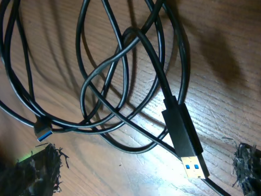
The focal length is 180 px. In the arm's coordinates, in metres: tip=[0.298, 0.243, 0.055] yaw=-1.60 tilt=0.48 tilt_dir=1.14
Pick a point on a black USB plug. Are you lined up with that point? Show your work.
Black USB plug: at (184, 137)
Where the gripper would land: (176, 121)
Offset right in the picture: about 0.017 m
Offset up in the picture: about 0.008 m (measured parallel to the ground, though from here the point appears below the landing spot)
Picture right, in the arm's axes = (cos(yaw), sin(yaw)) = (cos(-1.60), sin(-1.60)) = (-0.029, -1.000)
Picture up, in the arm's axes = (-sin(yaw), cos(yaw)) = (1.000, -0.029)
Move = offset right * picture right + offset up * picture up = 0.017 * (-0.029, -1.000) + 0.008 * (1.000, -0.029) = (0.008, -0.017) m
Target = tip + move = (0.298, 0.243) + (0.008, -0.017) = (0.306, 0.226) m
Distance to move = sqrt(0.008^2 + (-0.017)^2) = 0.019 m
Lined up (within 0.02 m)? 0.019 < 0.02, so yes
